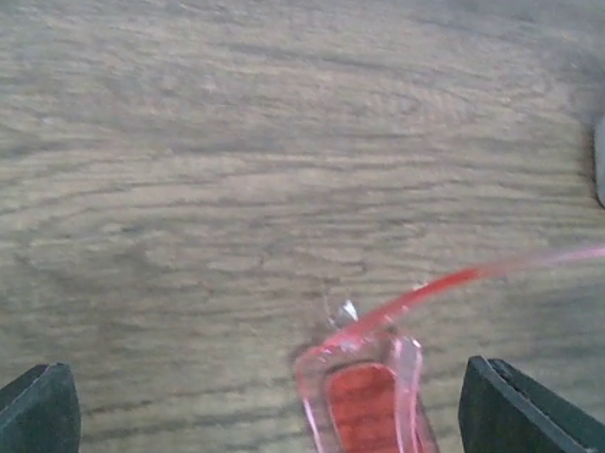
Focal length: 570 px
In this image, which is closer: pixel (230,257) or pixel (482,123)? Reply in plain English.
That would be pixel (230,257).

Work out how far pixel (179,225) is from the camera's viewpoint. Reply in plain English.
228 millimetres or so.

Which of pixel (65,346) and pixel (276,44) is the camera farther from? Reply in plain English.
It would be pixel (276,44).

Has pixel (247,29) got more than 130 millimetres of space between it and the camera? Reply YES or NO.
YES

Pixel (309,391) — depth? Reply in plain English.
Roughly 213 millimetres.

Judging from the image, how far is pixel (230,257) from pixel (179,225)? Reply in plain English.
About 24 millimetres.

